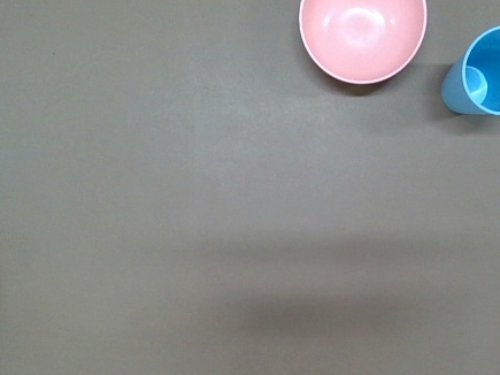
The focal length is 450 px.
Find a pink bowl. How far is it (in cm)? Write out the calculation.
Location: (363, 4)
Opposite edges: (299, 20), (425, 20)
Size in pixels = 425 - 299 = 126 px
True size ≈ 13.5 cm
Distance from the camera = focal length × true size / size in pixels = 450 × 13.5 / 126 = 48.2 cm
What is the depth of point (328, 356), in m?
0.578
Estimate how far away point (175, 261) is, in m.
0.562
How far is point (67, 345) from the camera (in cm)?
58.0
